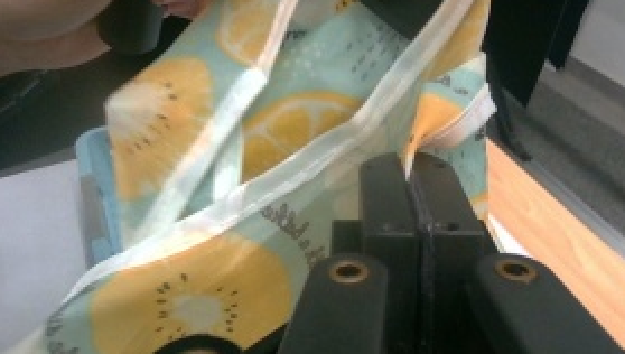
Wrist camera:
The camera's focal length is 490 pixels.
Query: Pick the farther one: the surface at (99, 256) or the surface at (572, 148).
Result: surface at (572, 148)
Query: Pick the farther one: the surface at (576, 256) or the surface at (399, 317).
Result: surface at (576, 256)
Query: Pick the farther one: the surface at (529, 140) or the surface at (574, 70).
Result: surface at (574, 70)
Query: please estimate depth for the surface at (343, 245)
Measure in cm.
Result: 8.9
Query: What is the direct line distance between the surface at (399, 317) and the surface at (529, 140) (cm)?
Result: 160.4
